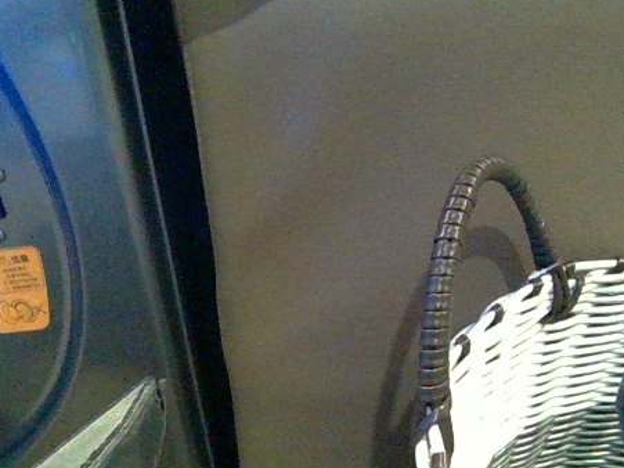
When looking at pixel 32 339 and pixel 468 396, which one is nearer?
pixel 468 396

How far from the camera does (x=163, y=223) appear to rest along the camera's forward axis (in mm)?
324

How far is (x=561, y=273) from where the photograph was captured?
28.2 cm

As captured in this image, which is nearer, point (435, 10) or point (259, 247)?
point (435, 10)

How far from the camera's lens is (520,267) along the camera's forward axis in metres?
0.327

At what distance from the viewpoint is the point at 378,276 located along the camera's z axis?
330 millimetres

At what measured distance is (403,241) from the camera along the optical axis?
319mm

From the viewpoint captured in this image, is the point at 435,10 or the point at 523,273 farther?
the point at 523,273

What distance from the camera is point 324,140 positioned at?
296 millimetres

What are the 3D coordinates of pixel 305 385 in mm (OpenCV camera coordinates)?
(-5, 104, 373)

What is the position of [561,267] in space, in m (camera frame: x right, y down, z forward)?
(0.130, 0.018, 0.283)

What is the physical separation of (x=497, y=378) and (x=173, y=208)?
0.204 metres

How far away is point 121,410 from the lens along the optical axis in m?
0.085

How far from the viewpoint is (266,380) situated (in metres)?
0.374

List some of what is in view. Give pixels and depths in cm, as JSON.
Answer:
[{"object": "woven basket", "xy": [609, 367], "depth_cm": 33.5}]

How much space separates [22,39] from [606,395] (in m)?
0.391

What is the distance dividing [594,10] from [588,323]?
16.9 cm

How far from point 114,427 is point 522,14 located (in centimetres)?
26.0
